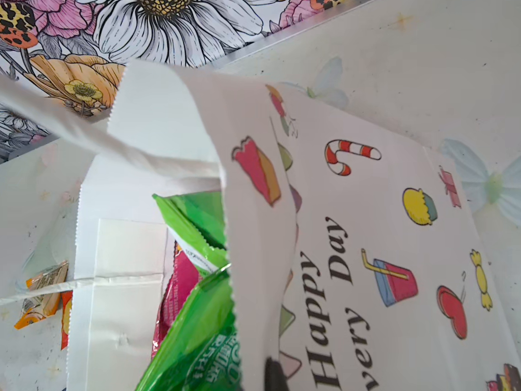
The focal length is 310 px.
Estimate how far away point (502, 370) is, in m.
0.190
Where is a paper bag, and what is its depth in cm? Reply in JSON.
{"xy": [367, 299], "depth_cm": 13.7}
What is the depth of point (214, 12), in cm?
48.3
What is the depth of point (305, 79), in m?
0.446
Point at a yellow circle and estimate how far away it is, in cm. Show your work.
Pixel: (412, 198)
Opposite edges: (409, 188), (422, 225)
Size in the image = √((422 − 409)² + (225 − 188)²) = 39 px
Physical size ≈ 2.4 cm
Distance = focal length × physical size ÷ size in the image = 310 × 2.4 ÷ 39 = 19.1 cm
